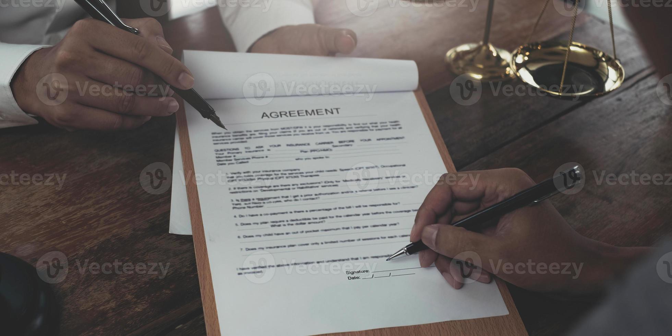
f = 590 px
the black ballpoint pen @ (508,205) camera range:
363 millimeters
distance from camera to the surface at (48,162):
428 millimeters
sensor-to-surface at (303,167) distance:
421 millimeters
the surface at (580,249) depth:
367 millimeters
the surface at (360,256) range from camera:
374 millimeters
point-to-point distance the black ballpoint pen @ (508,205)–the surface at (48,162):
323 millimeters
